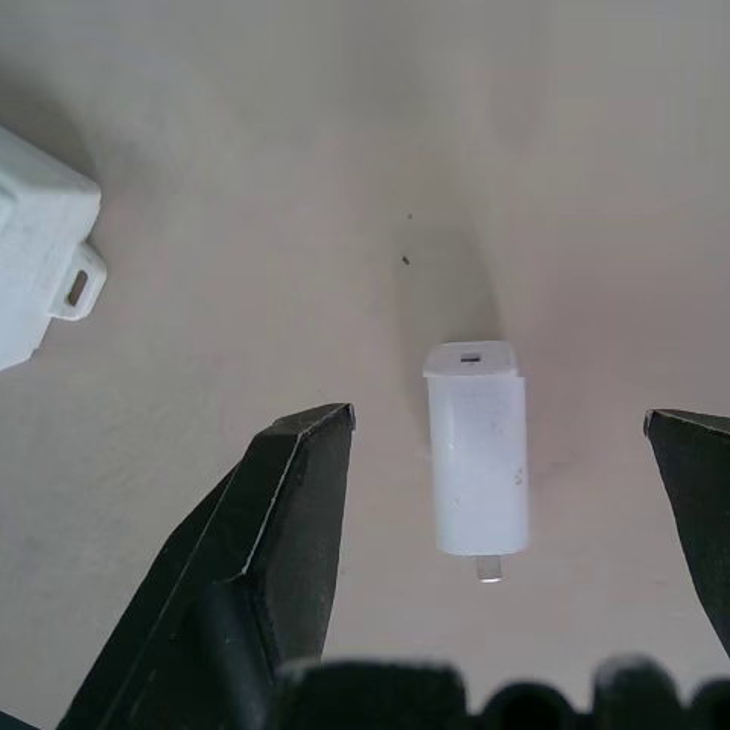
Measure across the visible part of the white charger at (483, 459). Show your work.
Actual span ≈ 2.3 cm
Opposite edges: (432, 464), (526, 456)
Apparent span = √((526 − 432)² + (464 − 456)²) = 94 px
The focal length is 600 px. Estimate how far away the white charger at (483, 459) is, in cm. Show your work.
Depth = focal length × actual span / apparent span = 600 × 2.3 / 94 = 14.7 cm
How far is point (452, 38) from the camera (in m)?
0.141
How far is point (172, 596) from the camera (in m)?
0.060
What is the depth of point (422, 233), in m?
0.158
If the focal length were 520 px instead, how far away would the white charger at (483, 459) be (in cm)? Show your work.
Depth = focal length × actual span / apparent span = 520 × 2.3 / 94 = 12.7 cm
